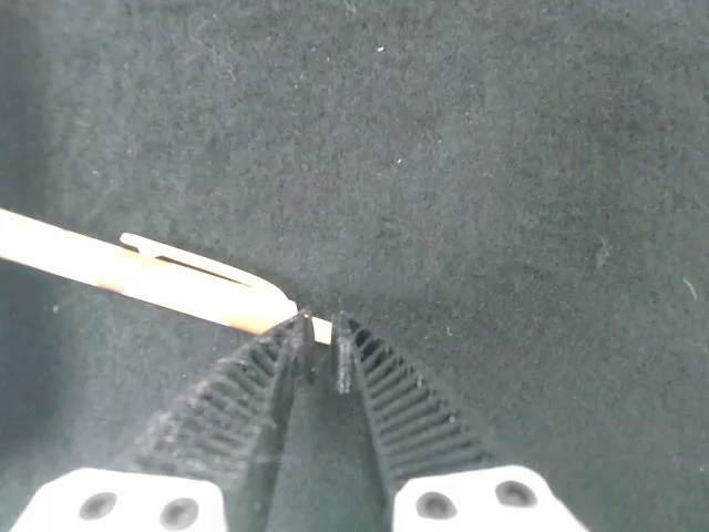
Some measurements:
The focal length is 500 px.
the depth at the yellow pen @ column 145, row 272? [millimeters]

128

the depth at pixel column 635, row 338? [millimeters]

143

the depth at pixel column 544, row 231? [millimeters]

142

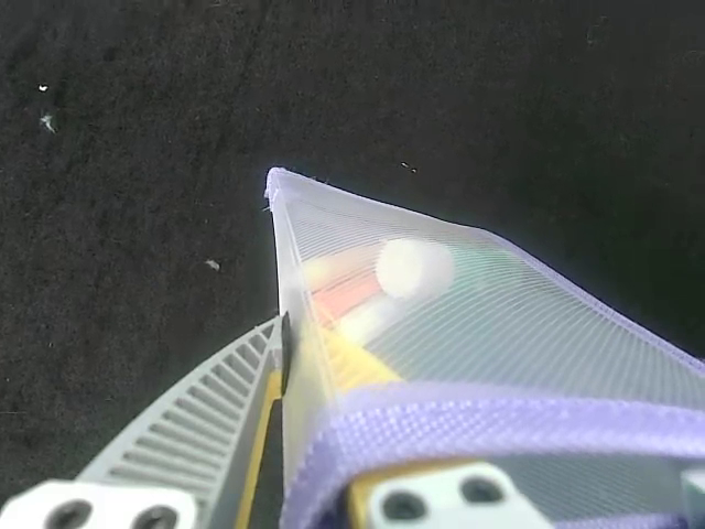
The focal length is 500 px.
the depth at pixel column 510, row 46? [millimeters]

284

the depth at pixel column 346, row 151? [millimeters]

277

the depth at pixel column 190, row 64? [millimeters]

266

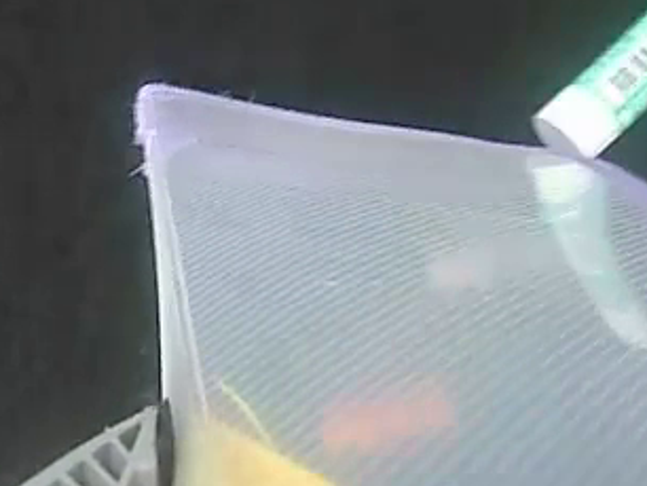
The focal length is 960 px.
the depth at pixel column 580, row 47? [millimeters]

283

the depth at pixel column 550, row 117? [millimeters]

281

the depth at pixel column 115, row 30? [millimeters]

265

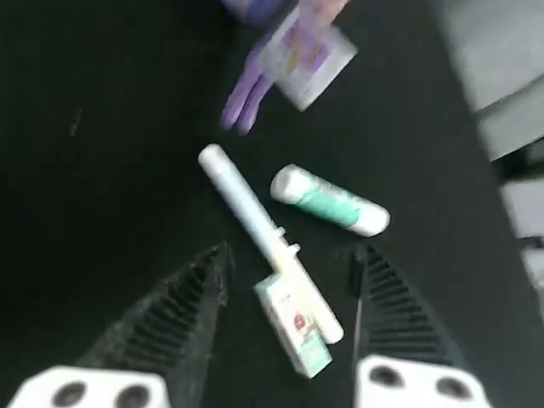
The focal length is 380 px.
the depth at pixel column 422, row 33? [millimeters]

360

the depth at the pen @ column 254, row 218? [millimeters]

222

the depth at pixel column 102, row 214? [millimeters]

190

